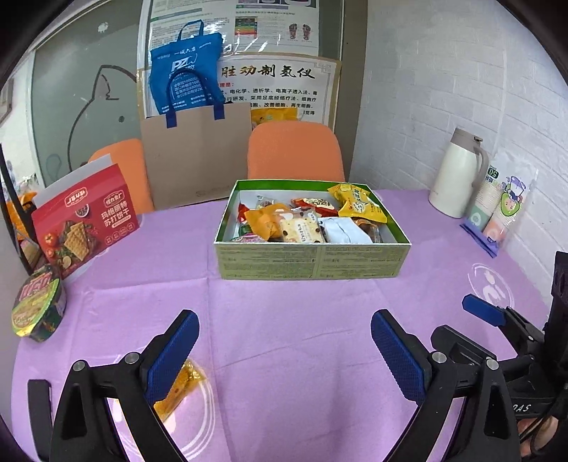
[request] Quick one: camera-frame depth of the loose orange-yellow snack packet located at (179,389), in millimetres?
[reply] approx. 180 mm
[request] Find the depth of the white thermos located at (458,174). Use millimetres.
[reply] approx. 440 mm
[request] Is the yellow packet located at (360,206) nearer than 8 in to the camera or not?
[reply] no
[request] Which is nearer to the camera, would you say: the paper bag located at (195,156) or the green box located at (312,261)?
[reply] the green box
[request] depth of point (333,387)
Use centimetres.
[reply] approx. 19.9 cm
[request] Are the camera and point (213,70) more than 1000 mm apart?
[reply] no
